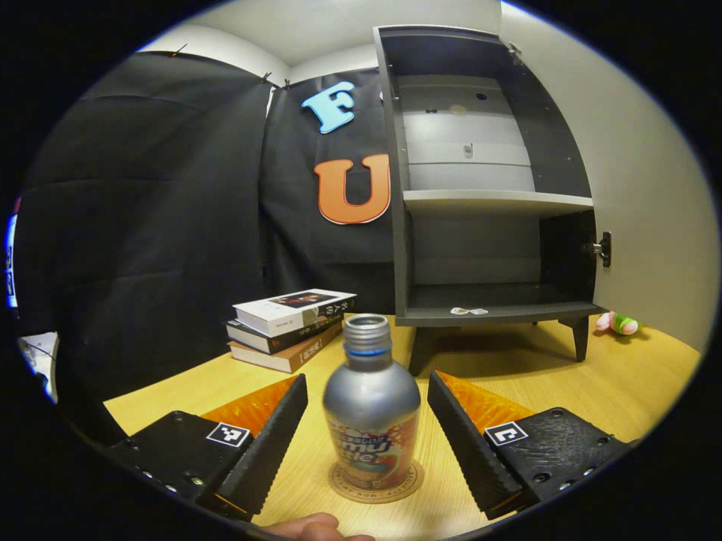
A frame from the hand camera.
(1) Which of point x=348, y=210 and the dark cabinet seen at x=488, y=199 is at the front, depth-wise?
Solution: the dark cabinet seen at x=488, y=199
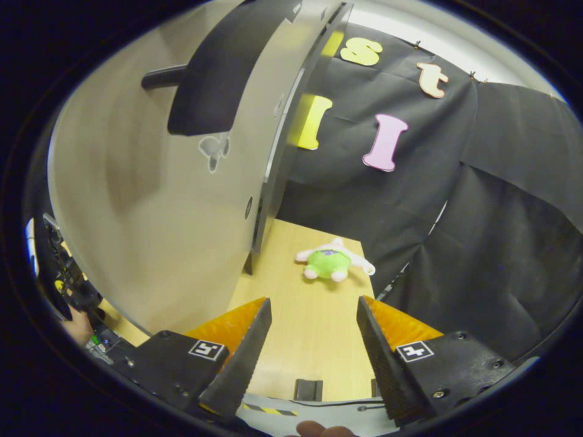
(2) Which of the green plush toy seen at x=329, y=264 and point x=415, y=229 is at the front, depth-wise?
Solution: the green plush toy seen at x=329, y=264
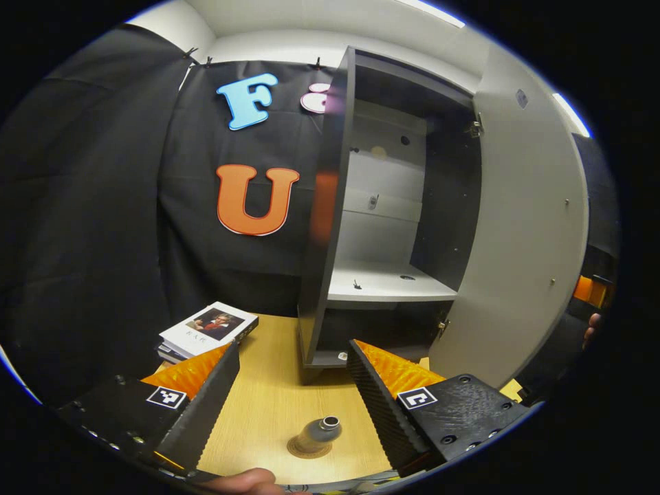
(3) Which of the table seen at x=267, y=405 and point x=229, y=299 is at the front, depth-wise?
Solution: the table seen at x=267, y=405
